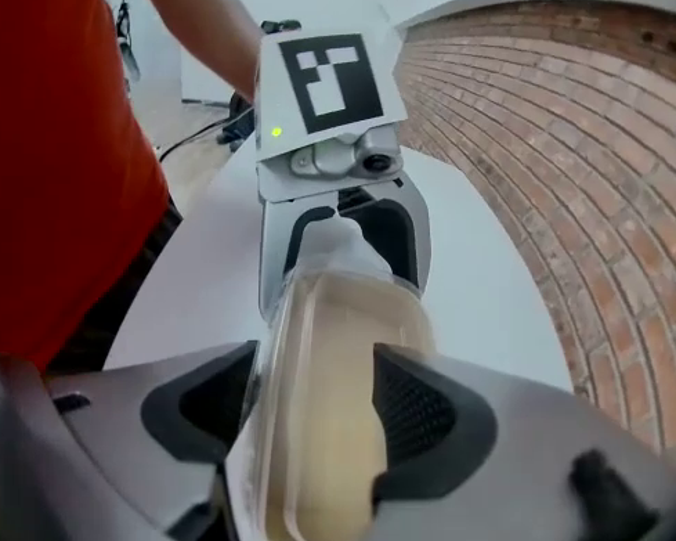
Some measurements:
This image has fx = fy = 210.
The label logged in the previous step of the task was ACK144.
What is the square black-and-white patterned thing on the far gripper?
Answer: It is a printed fiducial marker, used for visual tracking.
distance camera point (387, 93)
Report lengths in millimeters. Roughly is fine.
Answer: 99 millimetres.
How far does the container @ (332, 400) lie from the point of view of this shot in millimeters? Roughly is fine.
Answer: 143 millimetres.
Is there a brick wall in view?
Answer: Yes, a brick wall runs along the right side.
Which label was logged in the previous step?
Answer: The label logged was ACK144.
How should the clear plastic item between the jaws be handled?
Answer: Grip it gently and keep it steady so the thin plastic doesn't get crushed.
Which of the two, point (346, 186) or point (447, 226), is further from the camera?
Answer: Point (447, 226).
